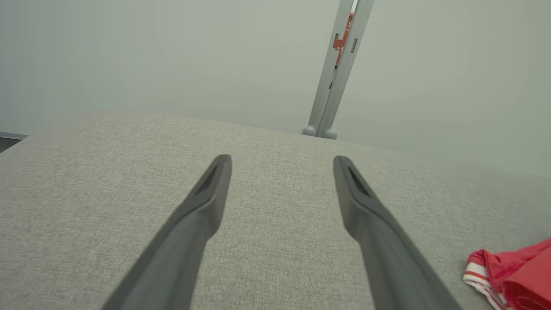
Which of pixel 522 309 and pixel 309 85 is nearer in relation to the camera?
pixel 522 309

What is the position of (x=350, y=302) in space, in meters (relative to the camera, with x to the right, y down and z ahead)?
(0.057, 0.112, 0.188)

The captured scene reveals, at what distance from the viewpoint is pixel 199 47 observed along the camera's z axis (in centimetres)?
61.5

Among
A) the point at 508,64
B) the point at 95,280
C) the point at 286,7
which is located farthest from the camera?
the point at 508,64

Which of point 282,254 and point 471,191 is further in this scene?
point 471,191

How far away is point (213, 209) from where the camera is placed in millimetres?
81

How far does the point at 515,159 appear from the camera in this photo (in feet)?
2.682

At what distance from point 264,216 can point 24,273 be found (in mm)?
186

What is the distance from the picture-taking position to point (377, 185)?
1.041ft

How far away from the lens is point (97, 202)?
226mm

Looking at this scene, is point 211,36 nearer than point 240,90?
Yes

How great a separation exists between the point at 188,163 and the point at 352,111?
1.822ft

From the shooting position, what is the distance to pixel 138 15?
57.3cm

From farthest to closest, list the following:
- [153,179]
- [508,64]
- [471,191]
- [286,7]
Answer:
[508,64], [286,7], [471,191], [153,179]

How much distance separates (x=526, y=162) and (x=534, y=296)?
94.5 centimetres

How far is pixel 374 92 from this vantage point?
27.05 inches

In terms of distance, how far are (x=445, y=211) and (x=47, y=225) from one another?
0.406m

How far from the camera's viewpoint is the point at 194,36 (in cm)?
60.0

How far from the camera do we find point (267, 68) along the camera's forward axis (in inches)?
25.47

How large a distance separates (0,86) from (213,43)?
63.4 centimetres

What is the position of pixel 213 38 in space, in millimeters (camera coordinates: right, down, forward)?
(-153, -289, 605)

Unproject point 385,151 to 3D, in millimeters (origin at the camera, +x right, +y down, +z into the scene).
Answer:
(185, -6, 417)

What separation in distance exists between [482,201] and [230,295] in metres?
0.348
